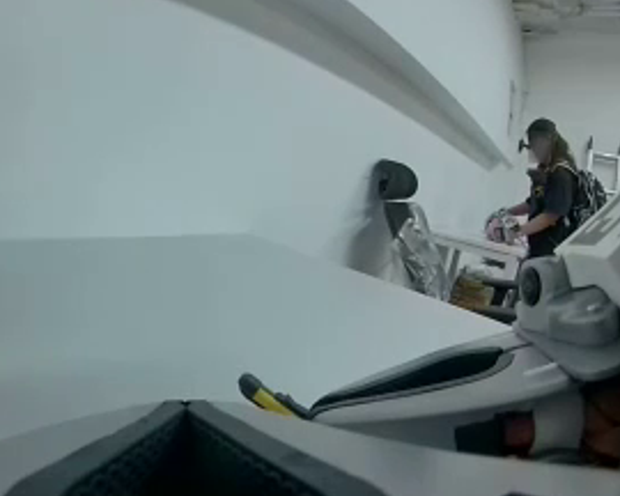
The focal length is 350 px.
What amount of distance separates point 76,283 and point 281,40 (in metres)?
0.860

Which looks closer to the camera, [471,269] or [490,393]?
[490,393]

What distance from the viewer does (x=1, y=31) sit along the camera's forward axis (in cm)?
37.3

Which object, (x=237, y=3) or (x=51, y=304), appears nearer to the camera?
(x=51, y=304)

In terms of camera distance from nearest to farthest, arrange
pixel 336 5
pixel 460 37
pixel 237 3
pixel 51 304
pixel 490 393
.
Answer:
pixel 490 393 < pixel 51 304 < pixel 237 3 < pixel 336 5 < pixel 460 37

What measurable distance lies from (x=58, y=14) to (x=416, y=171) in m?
1.644

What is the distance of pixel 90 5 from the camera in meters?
0.491

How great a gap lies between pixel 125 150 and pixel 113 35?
0.801 ft

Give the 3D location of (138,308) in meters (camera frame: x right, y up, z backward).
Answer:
(-0.199, -0.076, -0.374)

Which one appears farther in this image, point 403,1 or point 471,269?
point 471,269

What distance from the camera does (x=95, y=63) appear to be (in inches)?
20.87

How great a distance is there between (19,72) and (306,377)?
668mm

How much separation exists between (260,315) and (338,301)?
0.510 ft

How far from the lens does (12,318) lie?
268 mm

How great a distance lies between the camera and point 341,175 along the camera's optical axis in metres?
1.259

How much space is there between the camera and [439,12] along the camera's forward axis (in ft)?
4.691

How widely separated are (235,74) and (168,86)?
200mm

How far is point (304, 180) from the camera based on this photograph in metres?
1.105

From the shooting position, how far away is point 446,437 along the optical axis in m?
0.120

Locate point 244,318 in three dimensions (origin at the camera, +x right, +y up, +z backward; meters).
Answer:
(-0.078, -0.088, -0.424)

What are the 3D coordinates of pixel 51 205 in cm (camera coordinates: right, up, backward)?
(-48.1, 8.2, -52.8)

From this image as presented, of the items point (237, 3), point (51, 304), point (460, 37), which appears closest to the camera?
point (51, 304)

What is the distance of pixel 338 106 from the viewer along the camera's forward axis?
1.174m
